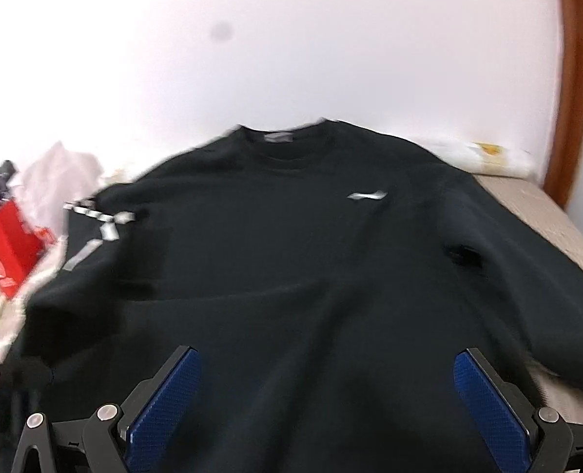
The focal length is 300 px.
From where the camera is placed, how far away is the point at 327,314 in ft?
0.75

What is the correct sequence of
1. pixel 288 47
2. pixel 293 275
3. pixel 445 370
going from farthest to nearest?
pixel 288 47 → pixel 293 275 → pixel 445 370

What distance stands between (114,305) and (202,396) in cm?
15.0

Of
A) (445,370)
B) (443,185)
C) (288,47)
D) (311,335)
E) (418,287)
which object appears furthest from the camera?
(288,47)

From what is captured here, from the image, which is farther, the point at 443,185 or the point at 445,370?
the point at 443,185

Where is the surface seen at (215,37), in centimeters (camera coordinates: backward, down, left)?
(-44.0, -35.6, 14.5)

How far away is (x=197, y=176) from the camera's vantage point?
0.49 m

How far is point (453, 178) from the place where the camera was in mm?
379

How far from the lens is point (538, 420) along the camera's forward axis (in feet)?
0.16

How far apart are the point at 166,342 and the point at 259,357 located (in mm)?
85

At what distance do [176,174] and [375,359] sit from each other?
44.8 centimetres

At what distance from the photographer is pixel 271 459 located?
142mm

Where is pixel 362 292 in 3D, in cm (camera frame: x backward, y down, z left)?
(-24.8, 4.7, -6.1)

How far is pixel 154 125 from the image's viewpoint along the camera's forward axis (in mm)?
549

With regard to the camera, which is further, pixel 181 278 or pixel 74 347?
pixel 181 278

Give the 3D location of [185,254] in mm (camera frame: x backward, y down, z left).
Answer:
(-342, 19, 126)

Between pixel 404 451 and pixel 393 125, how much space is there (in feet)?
1.63

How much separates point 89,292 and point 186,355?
21.9 centimetres

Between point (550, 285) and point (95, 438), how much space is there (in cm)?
34.7

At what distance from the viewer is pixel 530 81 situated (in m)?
0.38

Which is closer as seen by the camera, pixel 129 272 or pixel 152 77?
pixel 129 272

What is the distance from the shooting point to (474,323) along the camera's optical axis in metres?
0.20

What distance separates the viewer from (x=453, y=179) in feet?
1.23
